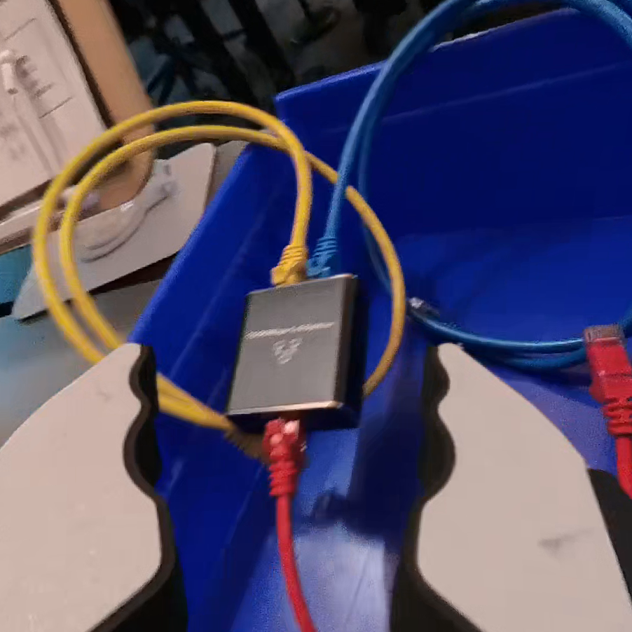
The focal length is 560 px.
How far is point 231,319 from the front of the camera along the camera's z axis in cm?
28.2

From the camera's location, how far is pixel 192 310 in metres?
0.265

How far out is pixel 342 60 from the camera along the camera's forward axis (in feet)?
7.286

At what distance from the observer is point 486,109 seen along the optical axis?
28.4 cm

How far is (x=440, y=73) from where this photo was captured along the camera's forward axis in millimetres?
280

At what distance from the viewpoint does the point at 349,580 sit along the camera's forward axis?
9.19 inches

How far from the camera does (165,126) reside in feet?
5.006

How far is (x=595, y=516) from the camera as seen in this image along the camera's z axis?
0.080m
